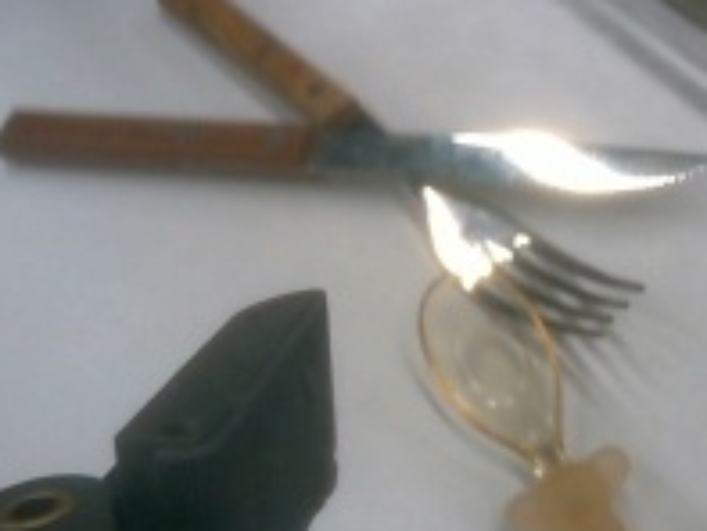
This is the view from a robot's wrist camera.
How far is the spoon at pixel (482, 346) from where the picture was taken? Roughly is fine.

Around 18 cm

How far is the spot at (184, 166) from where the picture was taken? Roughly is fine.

Around 23 cm

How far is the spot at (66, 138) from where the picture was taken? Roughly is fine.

Around 24 cm

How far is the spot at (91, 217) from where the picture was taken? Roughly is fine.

Around 24 cm

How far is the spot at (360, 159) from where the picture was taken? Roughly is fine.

Around 21 cm

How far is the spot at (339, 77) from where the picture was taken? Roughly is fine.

Around 25 cm

